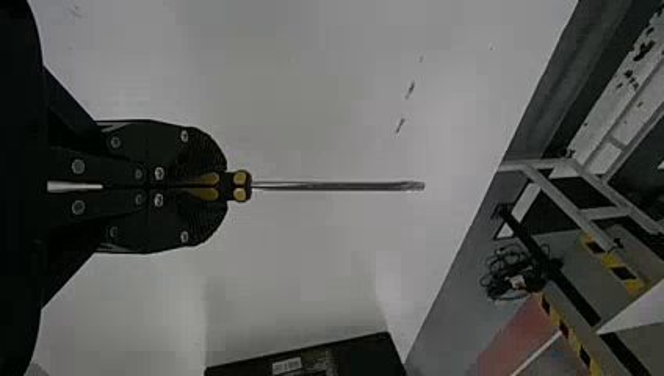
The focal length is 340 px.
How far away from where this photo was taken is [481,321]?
2.736 m

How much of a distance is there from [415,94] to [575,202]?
78.78 inches

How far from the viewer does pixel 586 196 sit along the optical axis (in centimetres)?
183.8

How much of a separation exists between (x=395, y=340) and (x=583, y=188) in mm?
1662

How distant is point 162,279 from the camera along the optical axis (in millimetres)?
401

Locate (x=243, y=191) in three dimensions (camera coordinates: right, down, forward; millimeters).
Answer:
(-50, 3, 191)

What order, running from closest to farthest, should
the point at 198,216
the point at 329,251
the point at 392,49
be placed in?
the point at 198,216, the point at 392,49, the point at 329,251

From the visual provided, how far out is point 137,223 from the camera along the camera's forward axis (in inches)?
5.04

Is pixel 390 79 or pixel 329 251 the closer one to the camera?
pixel 390 79

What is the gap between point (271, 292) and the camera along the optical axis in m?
0.467

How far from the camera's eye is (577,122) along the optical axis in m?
1.460

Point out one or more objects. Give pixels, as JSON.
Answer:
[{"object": "screwdriver", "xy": [337, 187]}]

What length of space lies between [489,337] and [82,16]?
11.532 feet

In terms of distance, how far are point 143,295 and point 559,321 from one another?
2752 millimetres

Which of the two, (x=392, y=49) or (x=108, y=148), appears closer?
(x=108, y=148)

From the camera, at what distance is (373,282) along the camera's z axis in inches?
20.06

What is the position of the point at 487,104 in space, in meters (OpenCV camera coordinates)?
(0.155, -0.082, 0.338)

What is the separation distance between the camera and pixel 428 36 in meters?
0.279
